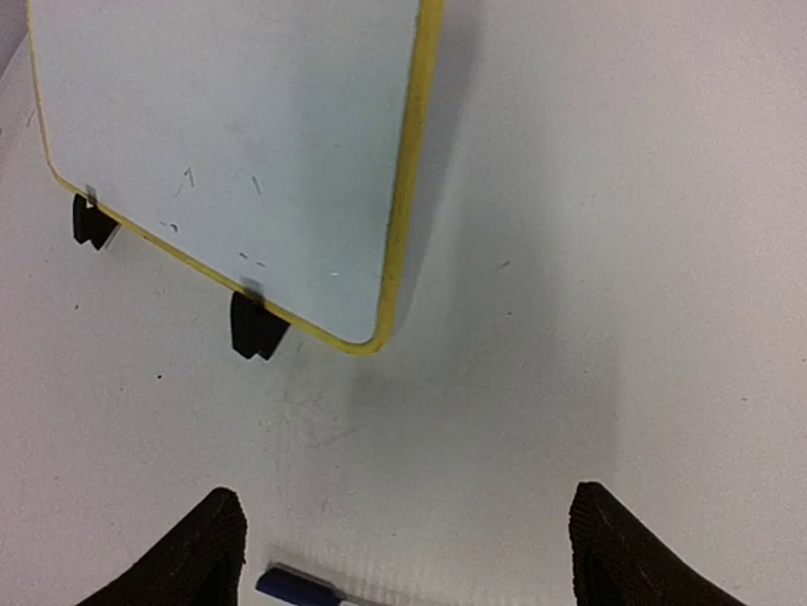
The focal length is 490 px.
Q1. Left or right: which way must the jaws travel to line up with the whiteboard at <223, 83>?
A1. Left

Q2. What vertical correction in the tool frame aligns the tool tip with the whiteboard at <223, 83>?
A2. 73 mm up

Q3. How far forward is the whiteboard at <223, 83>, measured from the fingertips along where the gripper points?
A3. 133 mm

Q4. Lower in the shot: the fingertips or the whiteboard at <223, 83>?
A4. The fingertips

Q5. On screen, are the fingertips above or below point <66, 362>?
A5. Below

